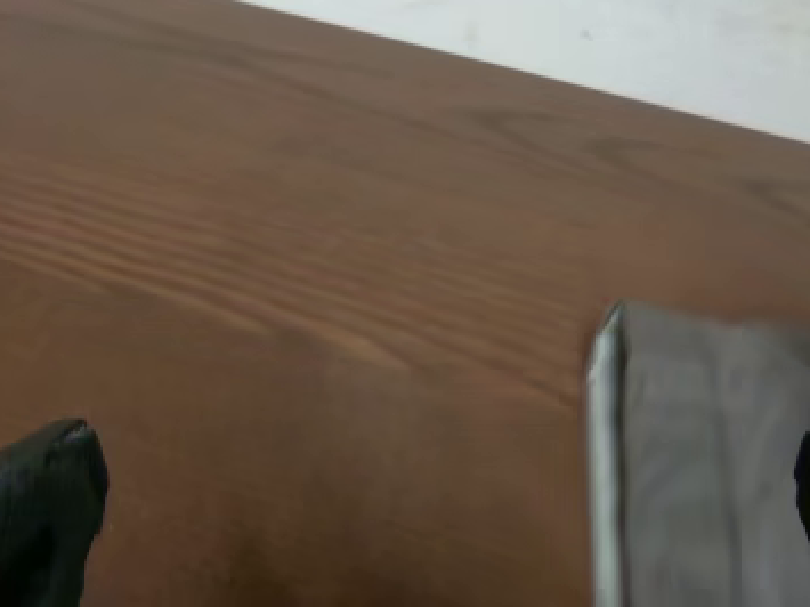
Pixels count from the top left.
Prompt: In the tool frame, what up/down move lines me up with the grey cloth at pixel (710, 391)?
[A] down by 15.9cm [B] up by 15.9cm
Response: A

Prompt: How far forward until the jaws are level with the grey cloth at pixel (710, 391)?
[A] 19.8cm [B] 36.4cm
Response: A

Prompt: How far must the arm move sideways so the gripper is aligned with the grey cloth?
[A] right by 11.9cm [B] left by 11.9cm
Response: A

